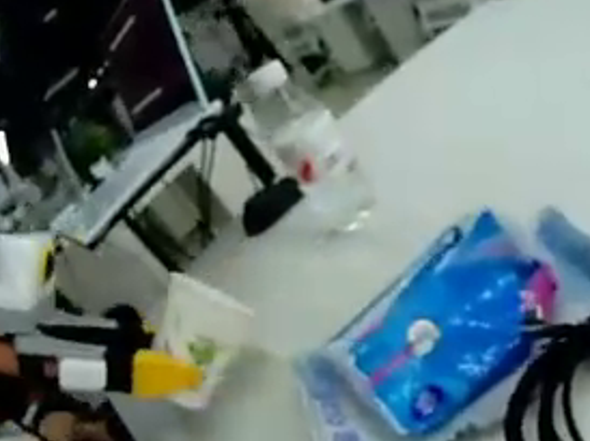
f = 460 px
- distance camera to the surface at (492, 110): 49 centimeters
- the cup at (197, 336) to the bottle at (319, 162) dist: 19 centimeters
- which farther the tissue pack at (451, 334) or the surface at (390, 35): the surface at (390, 35)
